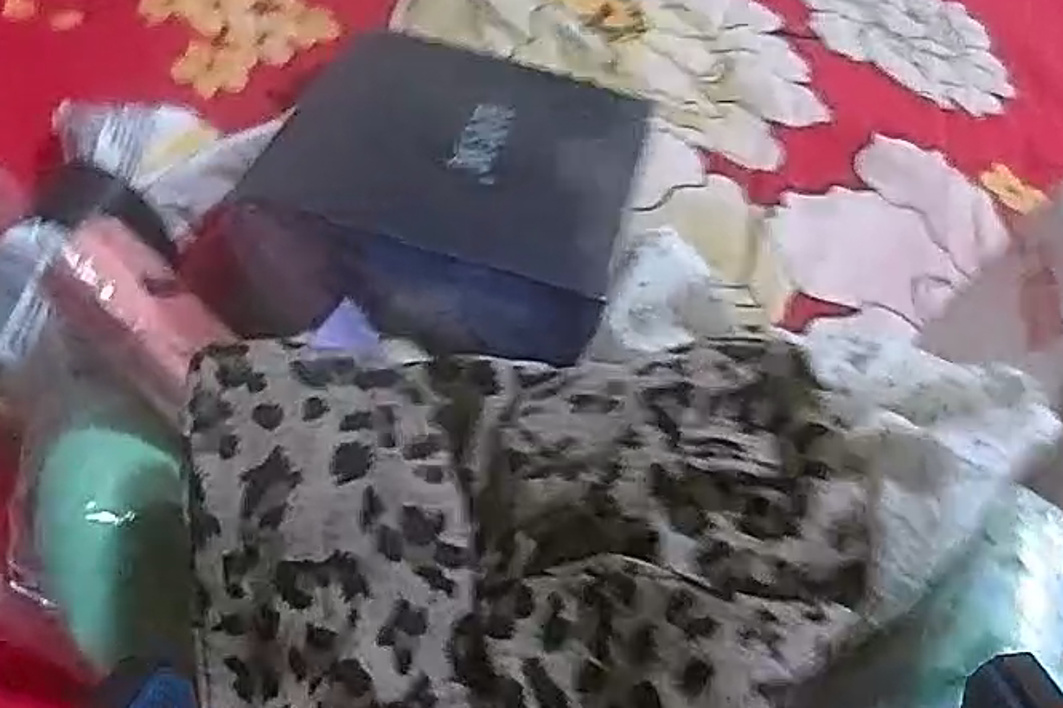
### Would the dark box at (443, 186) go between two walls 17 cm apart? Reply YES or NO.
YES

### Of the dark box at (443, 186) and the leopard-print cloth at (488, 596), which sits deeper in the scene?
dark box

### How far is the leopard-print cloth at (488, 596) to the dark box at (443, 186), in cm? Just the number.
8.3

